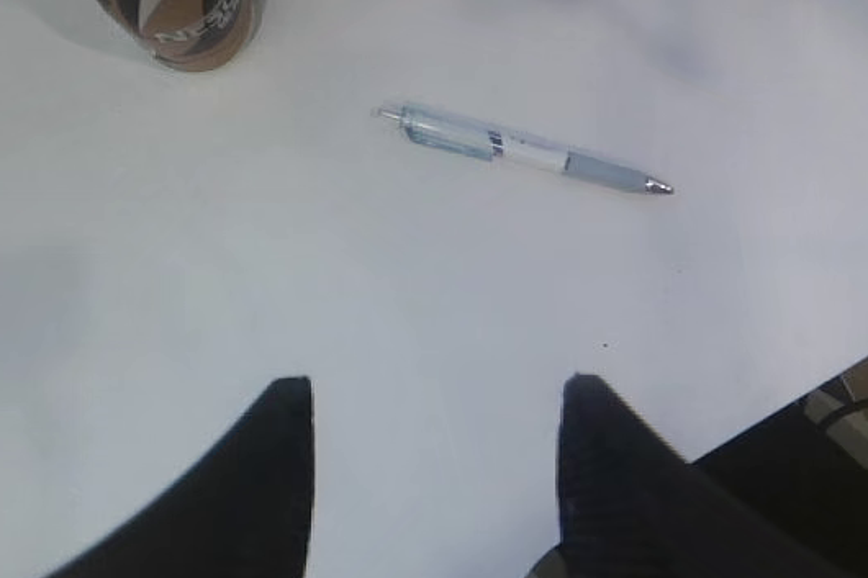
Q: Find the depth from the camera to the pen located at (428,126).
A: 39.3 cm
